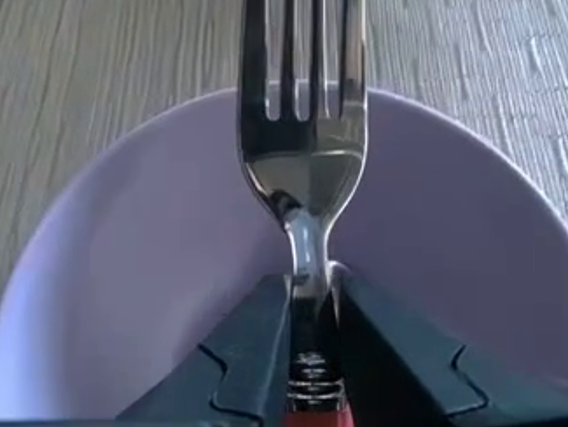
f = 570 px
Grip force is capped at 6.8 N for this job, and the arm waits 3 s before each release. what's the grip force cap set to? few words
6.8 N max

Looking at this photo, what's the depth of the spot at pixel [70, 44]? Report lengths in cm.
27.6cm

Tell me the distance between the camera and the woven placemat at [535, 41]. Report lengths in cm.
25.7cm

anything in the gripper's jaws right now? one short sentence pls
The gripper has a metal fork between its jaws.

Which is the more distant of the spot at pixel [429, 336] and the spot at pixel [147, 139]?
The spot at pixel [147, 139]

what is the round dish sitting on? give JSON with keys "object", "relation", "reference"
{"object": "round dish", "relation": "on", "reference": "grey textured surface"}

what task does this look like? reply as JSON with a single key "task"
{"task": "picking up a fork from a lavender dish or placing it there"}

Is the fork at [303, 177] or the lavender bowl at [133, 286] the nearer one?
The fork

